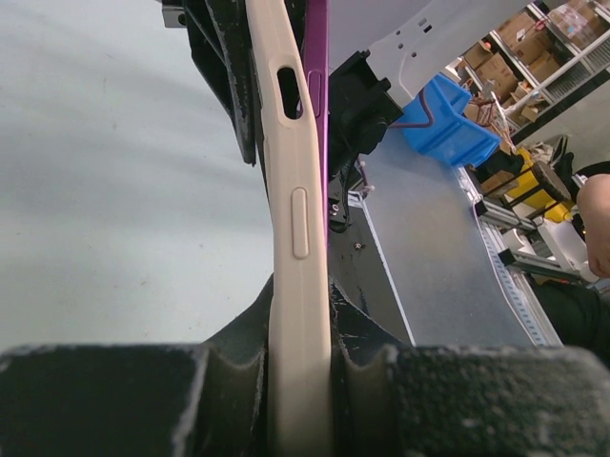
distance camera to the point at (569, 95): 378 cm
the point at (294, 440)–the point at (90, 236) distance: 27 cm
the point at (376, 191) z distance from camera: 59 cm
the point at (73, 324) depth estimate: 24 cm
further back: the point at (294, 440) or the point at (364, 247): The point at (364, 247)
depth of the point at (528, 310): 70 cm
